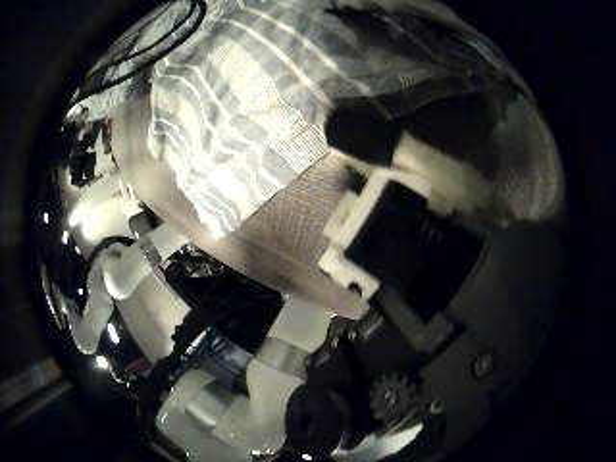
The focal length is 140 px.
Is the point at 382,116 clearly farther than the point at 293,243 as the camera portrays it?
No

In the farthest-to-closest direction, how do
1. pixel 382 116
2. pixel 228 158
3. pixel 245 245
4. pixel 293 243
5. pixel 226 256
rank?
1. pixel 226 256
2. pixel 245 245
3. pixel 293 243
4. pixel 228 158
5. pixel 382 116

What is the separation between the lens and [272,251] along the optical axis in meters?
0.13

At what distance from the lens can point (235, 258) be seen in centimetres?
17.0

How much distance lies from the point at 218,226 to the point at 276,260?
0.218 ft

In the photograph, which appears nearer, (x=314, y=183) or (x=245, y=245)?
(x=314, y=183)

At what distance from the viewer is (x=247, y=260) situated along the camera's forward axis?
0.526 feet

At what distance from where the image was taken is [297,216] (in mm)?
101

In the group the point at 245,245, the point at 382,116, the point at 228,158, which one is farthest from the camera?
the point at 245,245

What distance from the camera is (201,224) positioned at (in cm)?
16.2

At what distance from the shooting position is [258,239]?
0.13m

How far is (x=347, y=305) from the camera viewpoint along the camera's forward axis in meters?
0.14

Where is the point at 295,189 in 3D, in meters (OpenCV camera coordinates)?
(-0.005, -0.024, 0.090)

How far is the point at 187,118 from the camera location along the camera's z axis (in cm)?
7.9

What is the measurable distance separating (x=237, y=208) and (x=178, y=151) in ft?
0.32

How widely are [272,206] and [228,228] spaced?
54 mm

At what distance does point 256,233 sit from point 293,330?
0.17 m

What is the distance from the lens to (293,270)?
13.6 cm

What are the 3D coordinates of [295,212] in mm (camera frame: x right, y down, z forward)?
(-5, -10, 100)

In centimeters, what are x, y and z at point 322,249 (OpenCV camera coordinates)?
(1.5, 1.7, 10.8)

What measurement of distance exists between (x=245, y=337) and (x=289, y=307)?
18.6cm
